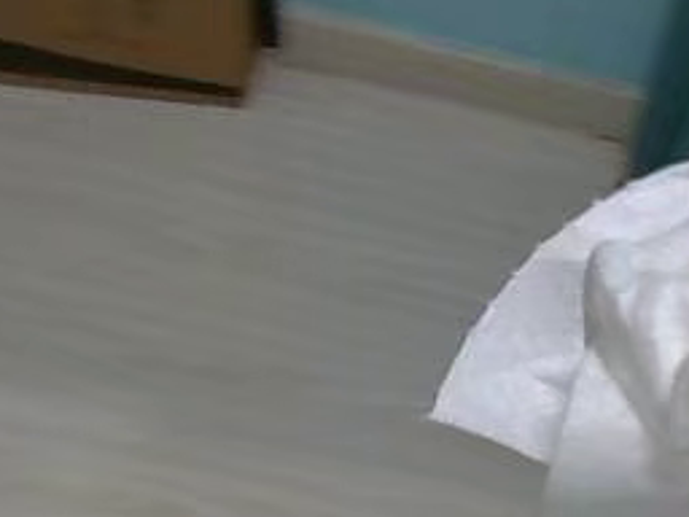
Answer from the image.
Q: Report the depth value at the point at (520, 346). [inches]
A: 3.5 inches
Q: If I'm looking through this camera, how far away is the point at (631, 442), in inches?
A: 2.8 inches
Q: What's the distance from my viewpoint to the point at (313, 453), in inches?
A: 36.8 inches
Q: What distance is there between the point at (111, 410) and the point at (109, 461), in inches?
A: 1.9 inches
Q: How far is the point at (313, 453) to the point at (631, 442), in inches?
A: 34.5 inches
